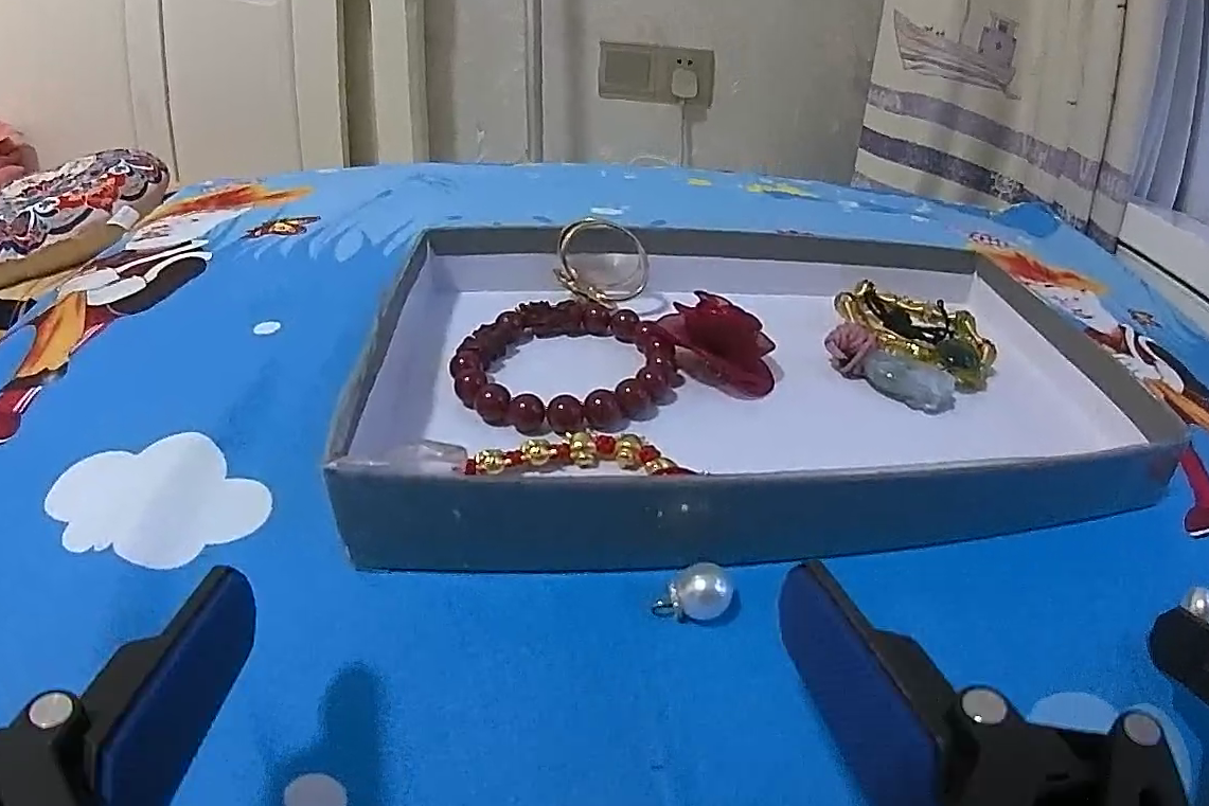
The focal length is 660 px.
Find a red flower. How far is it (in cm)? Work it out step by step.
Location: (717, 354)
Opposite edges: (667, 314), (773, 373)
Apparent size = √((773 - 667)² + (373 - 314)²) = 121 px
True size ≈ 4.4 cm
Distance = focal length · true size / apparent size = 660 · 4.4 / 121 = 24.0 cm
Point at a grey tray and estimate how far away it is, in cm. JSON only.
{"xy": [734, 516], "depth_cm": 14.5}
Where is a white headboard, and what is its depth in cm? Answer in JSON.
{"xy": [116, 14], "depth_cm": 81.9}
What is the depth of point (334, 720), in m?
0.121
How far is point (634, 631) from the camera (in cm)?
14.2
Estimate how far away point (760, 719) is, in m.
0.120
